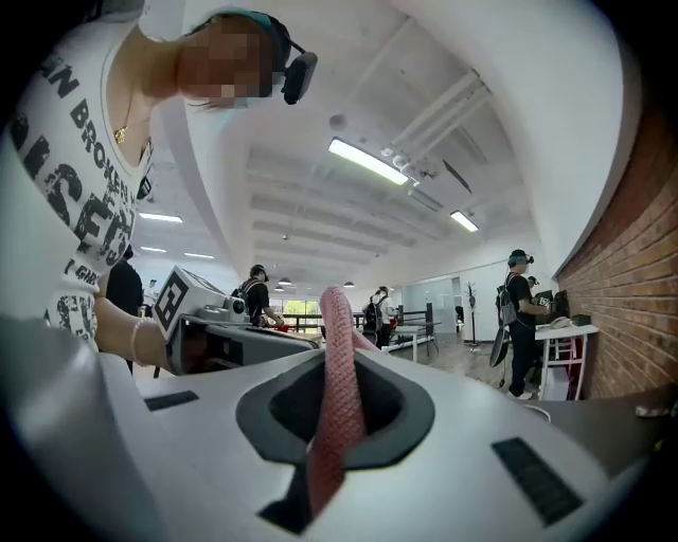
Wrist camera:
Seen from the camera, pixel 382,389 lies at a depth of 0.060 m.
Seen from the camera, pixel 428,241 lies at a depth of 5.051 m.
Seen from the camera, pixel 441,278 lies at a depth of 4.817 m.
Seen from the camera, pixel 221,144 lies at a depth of 1.276 m.
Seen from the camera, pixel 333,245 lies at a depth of 5.222 m.
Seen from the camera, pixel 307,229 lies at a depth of 4.540 m.
